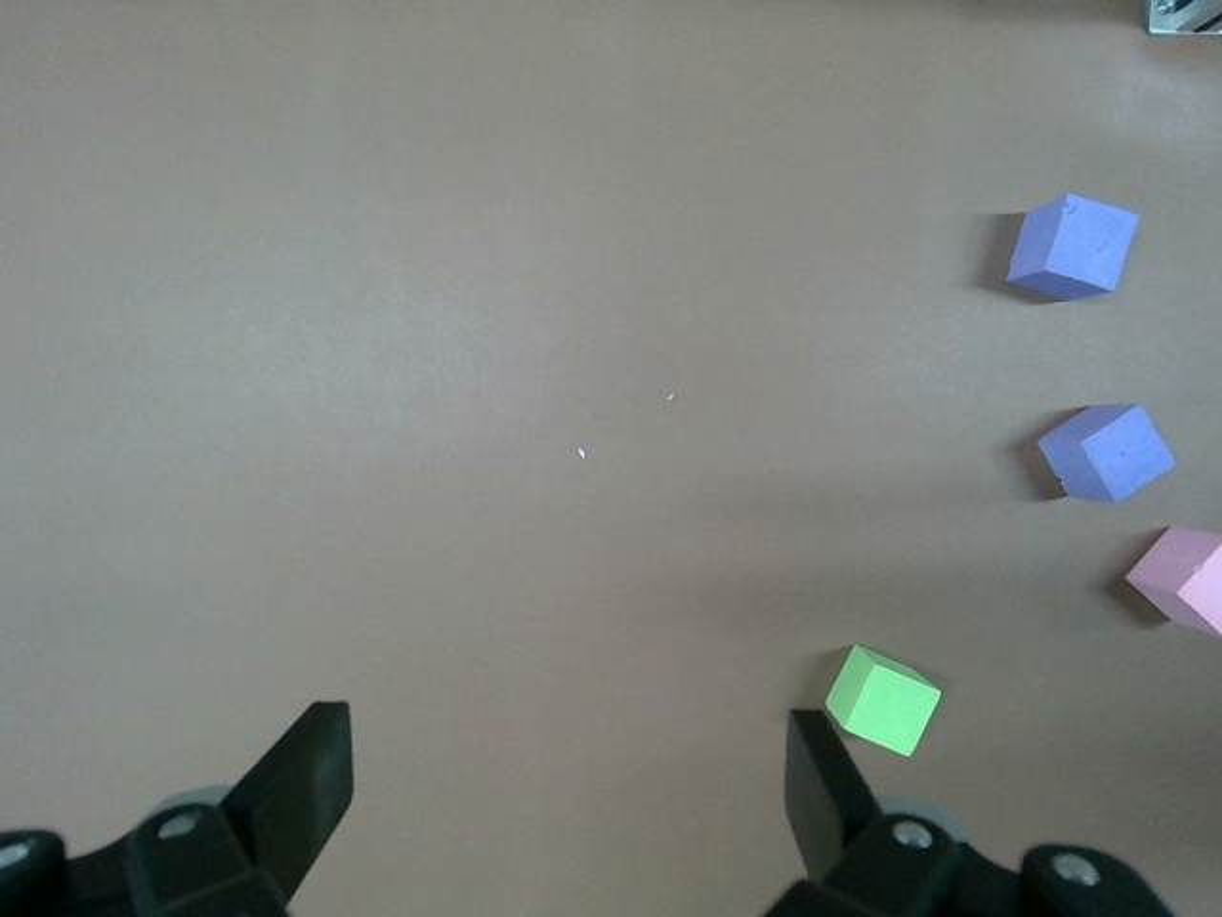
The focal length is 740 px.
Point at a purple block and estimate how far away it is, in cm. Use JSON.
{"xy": [1075, 239], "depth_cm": 57.6}
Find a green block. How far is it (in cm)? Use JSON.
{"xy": [881, 698], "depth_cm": 59.9}
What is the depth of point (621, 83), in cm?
61.8
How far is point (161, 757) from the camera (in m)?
0.653
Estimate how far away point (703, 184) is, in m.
0.625
